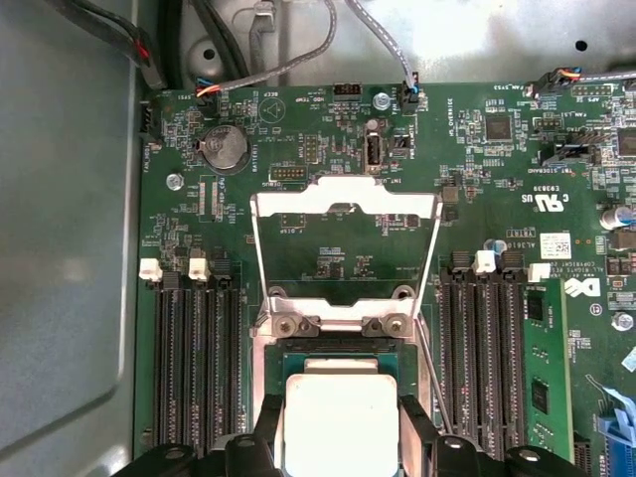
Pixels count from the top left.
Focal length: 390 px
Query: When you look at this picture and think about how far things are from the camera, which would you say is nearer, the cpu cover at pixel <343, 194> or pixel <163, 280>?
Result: cpu cover at pixel <343, 194>
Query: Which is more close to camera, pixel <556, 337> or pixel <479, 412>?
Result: pixel <556, 337>
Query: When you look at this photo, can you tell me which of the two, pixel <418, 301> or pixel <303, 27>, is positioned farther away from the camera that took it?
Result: pixel <303, 27>
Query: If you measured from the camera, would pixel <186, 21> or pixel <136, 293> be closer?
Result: pixel <136, 293>
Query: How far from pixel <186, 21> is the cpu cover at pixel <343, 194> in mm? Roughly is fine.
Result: 150
